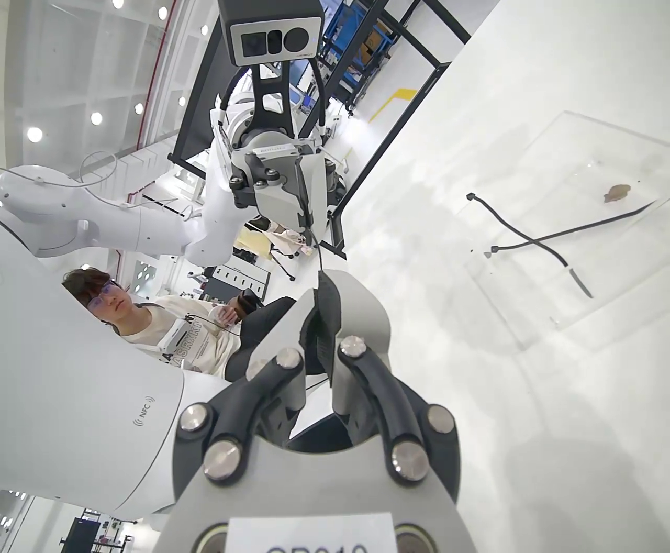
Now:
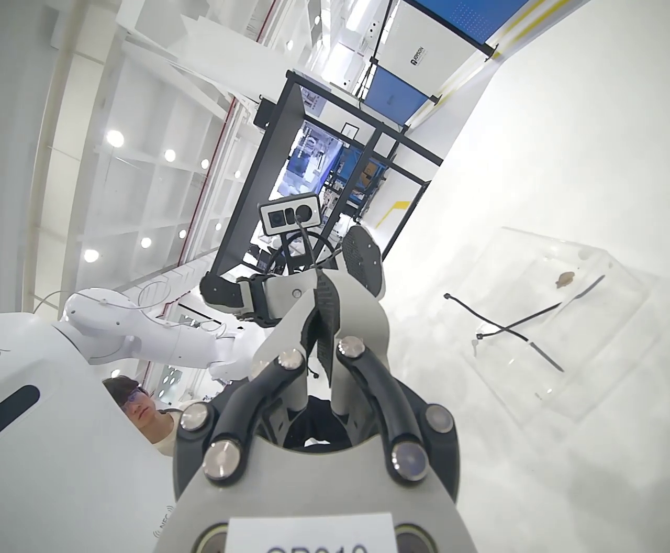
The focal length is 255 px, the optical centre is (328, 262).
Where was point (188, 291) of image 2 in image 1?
[152, 181]
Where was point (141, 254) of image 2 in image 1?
[92, 133]
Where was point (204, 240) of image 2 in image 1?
[166, 117]
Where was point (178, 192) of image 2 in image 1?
[129, 53]
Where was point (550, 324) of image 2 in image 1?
[589, 243]
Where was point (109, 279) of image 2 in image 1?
[59, 164]
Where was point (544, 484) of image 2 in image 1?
[545, 405]
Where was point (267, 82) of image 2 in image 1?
out of view
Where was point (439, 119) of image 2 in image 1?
out of view
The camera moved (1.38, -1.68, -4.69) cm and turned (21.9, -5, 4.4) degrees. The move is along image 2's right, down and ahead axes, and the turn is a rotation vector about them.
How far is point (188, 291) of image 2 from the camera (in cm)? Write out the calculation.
Same point in image 1: (152, 181)
Lens distortion: small
With the camera's turn undone = (152, 181) rotated by (-21.9, 5, -4.4) degrees = (187, 294)
Shift in y = 294 - 291 = 3 px, too small to triangulate
Depth ~ 434.5 cm
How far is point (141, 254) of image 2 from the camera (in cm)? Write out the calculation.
Same point in image 1: (92, 133)
Lens distortion: too large to triangulate
Depth ~ 354.6 cm
